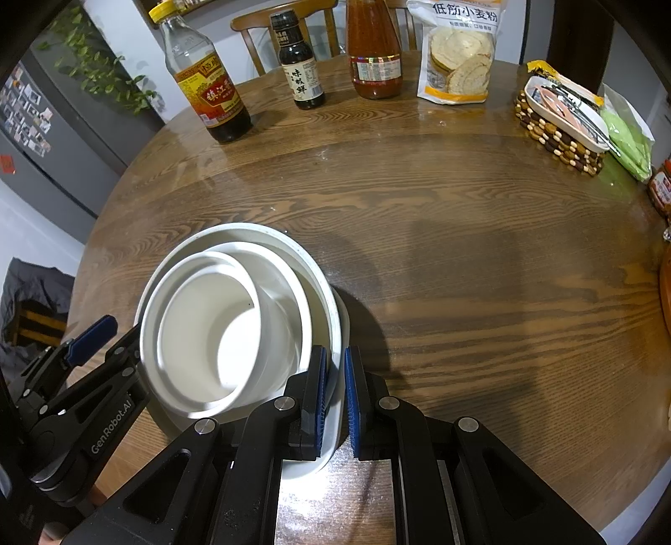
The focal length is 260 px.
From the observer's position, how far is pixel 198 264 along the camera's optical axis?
12.7cm

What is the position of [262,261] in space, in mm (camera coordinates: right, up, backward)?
(-37, 13, -132)

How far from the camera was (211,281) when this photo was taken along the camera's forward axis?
0.14 metres

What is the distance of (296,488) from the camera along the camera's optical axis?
14.4cm

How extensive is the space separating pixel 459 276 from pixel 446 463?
0.482 feet

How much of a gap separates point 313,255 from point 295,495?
191 millimetres

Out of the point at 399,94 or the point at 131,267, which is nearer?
the point at 131,267

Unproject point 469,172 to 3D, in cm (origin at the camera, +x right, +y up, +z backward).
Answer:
(13.5, 11.3, -21.3)

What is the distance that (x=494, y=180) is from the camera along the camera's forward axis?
0.673ft

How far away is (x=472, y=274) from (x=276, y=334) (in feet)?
0.50

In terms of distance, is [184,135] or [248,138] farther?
[184,135]

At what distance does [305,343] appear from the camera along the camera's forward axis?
0.11 m

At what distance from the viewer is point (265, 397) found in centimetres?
11.0

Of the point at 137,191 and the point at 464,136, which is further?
the point at 137,191

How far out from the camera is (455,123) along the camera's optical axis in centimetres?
24.3

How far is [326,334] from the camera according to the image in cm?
12.0

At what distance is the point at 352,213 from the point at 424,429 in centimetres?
18.7

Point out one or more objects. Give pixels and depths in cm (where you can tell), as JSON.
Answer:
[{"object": "plate", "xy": [342, 318]}, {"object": "smallest bowl", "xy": [209, 330], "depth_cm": 15.2}]
